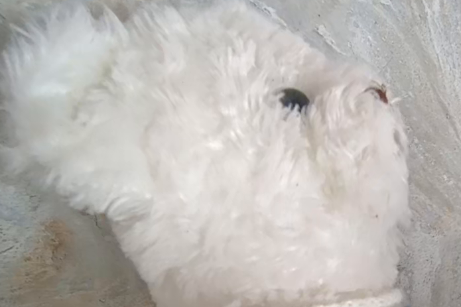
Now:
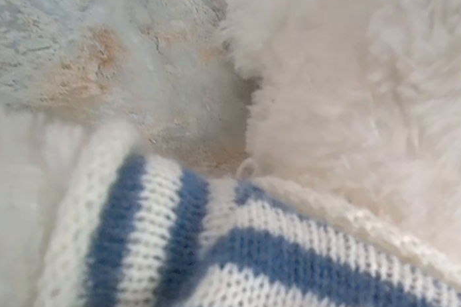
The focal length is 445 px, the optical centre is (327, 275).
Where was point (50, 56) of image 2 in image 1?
[14, 254]
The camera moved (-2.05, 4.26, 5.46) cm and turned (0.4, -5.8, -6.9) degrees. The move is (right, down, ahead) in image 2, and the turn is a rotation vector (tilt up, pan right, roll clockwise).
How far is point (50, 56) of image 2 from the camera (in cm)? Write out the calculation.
Same point in image 1: (14, 254)
Lens distortion: small, but non-square pixels can throw off triangulation
Depth ≈ 13.7 cm
